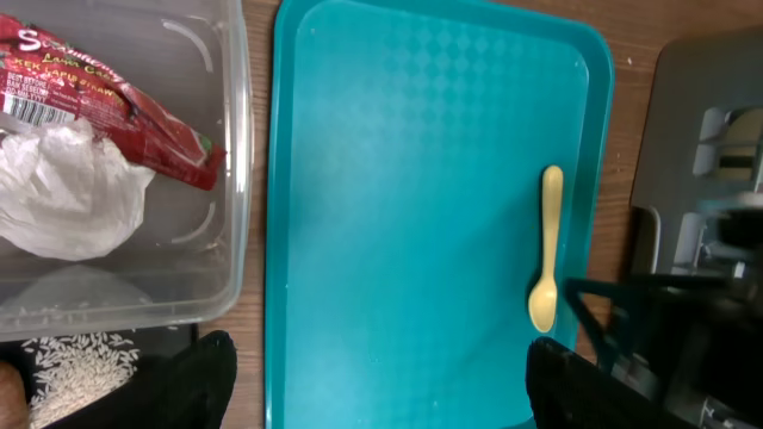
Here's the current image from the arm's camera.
What planar move lines the claw up with the red wrapper, no forward motion?
(A) right 7.5 in, down 1.6 in
(B) left 7.5 in, down 1.6 in
(C) left 7.5 in, up 1.6 in
(D) right 7.5 in, up 1.6 in
(C)
Estimate how much forward motion is left before the fingertips draw even with the spoon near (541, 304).
(A) 9.1 in
(B) 19.2 in
(C) 40.8 in
(D) 4.3 in
(A)
How deep is the red wrapper relative to the fingertips, in the gripper's pointing direction?
(A) 12.2 in
(B) 42.5 in
(C) 6.6 in
(D) 22.8 in
(C)
The gripper needs to line up with the spoon; what side-to-side move does that take?
(A) left 6.1 in
(B) right 6.1 in
(B)
